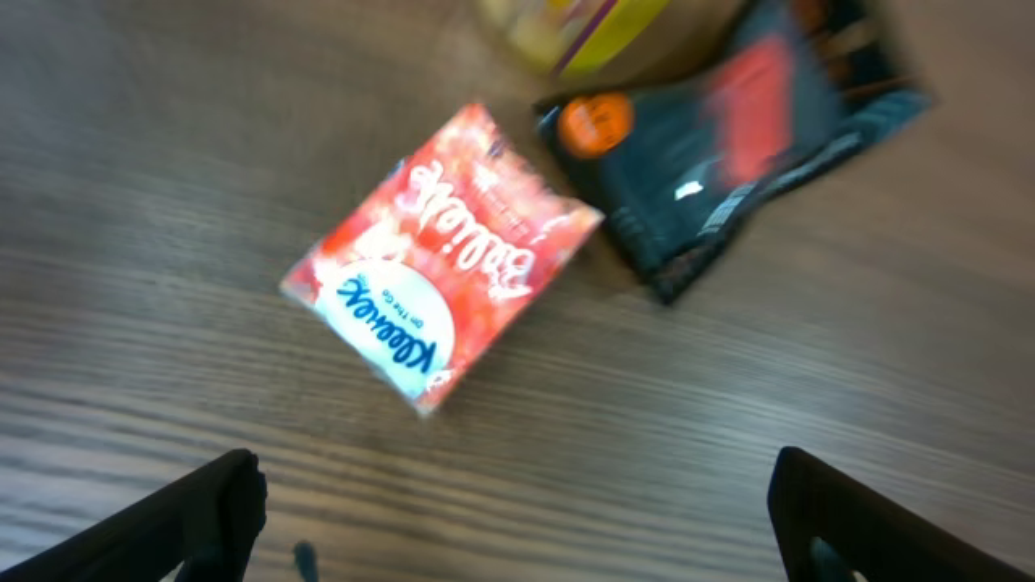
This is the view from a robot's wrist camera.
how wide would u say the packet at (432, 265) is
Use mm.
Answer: 66 millimetres
